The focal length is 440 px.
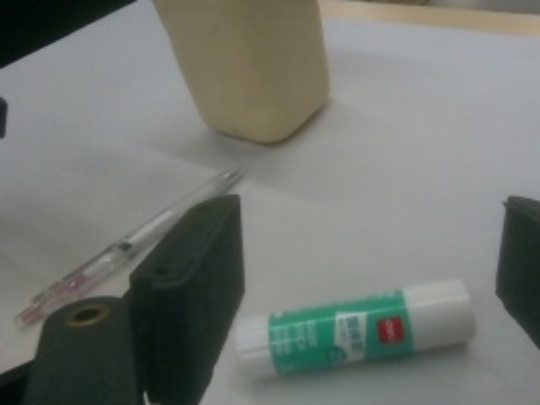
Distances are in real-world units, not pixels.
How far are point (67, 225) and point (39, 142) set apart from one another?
0.13 meters

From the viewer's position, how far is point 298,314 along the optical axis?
0.596ft

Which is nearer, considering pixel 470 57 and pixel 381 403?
pixel 381 403

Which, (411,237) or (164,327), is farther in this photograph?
(411,237)

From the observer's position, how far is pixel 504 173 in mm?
243

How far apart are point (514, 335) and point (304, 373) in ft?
0.30

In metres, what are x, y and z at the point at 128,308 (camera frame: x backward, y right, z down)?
(-0.071, -0.021, 0.016)

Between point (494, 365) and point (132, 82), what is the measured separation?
411 mm

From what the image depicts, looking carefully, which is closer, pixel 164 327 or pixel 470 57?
pixel 164 327

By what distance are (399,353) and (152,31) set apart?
50.5 centimetres

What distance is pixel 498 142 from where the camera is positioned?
263 millimetres

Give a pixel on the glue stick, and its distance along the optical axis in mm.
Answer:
(358,331), 172 mm

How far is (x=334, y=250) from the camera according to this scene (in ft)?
0.77

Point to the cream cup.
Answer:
(247,43)

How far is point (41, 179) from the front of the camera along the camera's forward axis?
35.7 cm

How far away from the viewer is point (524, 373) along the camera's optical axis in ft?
0.53

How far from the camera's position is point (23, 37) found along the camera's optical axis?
3.897ft

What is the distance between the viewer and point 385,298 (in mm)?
176

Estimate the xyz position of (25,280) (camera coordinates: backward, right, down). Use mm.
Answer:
(-278, -141, 45)
